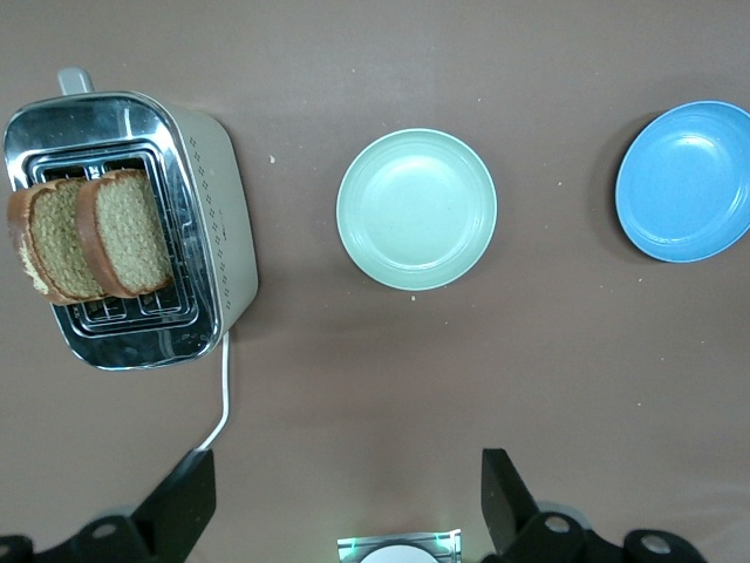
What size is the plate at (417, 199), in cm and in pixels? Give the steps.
Actual size ~ 20.0 cm
Edge pixels: (416, 129), (416, 290)
Size in pixels = 290 - 129 = 161 px
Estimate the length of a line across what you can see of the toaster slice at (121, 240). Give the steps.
Actual size ~ 10.3 cm
Edge pixels: (105, 174), (136, 295)
Size in pixels = sqrt((136 - 105)**2 + (295 - 174)**2) = 125 px
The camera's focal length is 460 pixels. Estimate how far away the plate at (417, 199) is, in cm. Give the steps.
Depth = focal length * actual size / size in pixels = 460 * 20.0 / 161 = 57.1 cm
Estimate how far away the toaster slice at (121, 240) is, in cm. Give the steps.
Depth = focal length * actual size / size in pixels = 460 * 10.3 / 125 = 37.9 cm
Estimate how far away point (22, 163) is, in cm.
38.5
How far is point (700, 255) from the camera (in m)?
0.585
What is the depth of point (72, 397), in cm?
63.6
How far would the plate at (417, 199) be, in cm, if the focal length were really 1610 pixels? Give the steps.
Depth = focal length * actual size / size in pixels = 1610 * 20.0 / 161 = 200.0 cm
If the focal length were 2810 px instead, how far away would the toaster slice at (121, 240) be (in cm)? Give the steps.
Depth = focal length * actual size / size in pixels = 2810 * 10.3 / 125 = 231.5 cm
